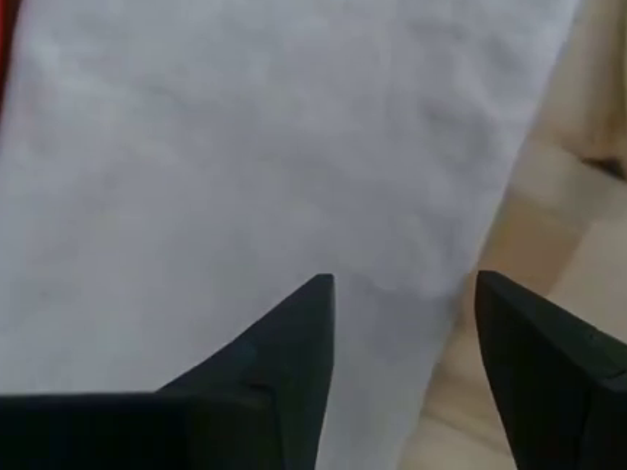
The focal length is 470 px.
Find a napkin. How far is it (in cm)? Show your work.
Location: (280, 139)
Edges: (0, 117), (491, 216)
Span in the image = √((491 − 0)² + (216 − 117)²) = 501 px
Physical span ≈ 12.1 cm
Depth = focal length × physical span / span in the image = 470 × 12.1 / 501 = 11.4 cm
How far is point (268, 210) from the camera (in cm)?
11.8
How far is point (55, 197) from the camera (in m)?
0.11
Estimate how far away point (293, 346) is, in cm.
7.0
